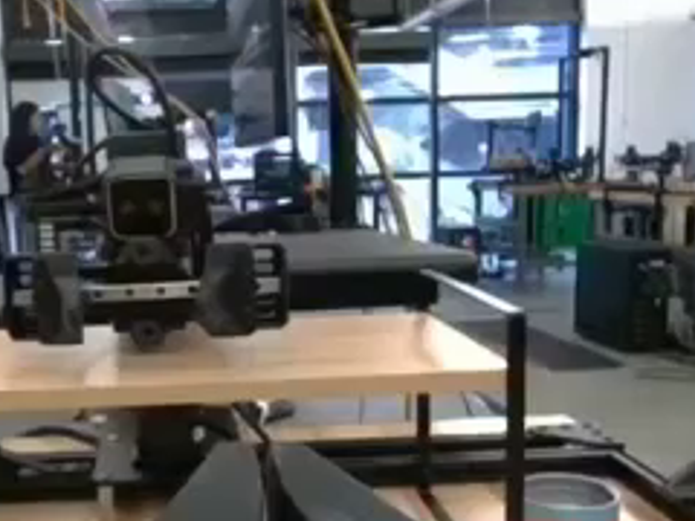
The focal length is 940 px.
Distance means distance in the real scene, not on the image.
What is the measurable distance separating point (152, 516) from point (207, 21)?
4.680 m

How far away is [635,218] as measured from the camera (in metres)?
5.793

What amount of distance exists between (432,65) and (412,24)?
26.3cm

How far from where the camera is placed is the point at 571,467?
0.815 meters

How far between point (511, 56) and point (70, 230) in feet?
17.842

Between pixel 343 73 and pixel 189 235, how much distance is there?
1080 millimetres

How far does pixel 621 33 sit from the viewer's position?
5.842 m

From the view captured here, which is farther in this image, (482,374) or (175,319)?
(175,319)

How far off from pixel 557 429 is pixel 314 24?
1178mm

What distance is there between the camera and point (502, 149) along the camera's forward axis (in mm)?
5855

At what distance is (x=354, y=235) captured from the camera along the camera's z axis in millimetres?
1468

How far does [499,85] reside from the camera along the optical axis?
5822 mm

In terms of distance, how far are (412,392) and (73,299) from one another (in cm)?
20.8

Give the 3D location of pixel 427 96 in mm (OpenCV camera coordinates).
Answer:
(434, -955, 5782)

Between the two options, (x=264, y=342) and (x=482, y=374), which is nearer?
(x=482, y=374)

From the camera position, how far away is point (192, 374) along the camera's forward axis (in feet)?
1.760

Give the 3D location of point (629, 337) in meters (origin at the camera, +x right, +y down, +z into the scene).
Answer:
(1.466, 0.419, 5.338)

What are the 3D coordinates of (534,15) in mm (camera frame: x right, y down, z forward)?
(1036, -1403, 5799)

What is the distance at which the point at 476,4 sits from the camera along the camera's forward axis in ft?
18.964

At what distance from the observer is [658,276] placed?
5.313m
